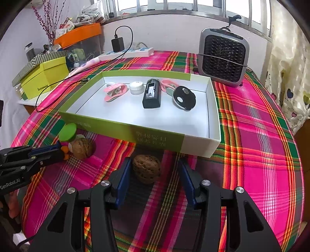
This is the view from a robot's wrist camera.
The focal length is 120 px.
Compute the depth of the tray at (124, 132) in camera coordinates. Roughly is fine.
About 134mm

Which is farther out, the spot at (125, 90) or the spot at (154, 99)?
The spot at (125, 90)

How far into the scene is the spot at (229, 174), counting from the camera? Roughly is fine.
About 112mm

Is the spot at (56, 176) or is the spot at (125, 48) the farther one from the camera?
The spot at (125, 48)

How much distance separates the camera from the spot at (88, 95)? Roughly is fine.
About 220mm

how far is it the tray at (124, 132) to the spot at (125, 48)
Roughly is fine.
About 620mm

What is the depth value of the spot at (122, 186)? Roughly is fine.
About 78mm

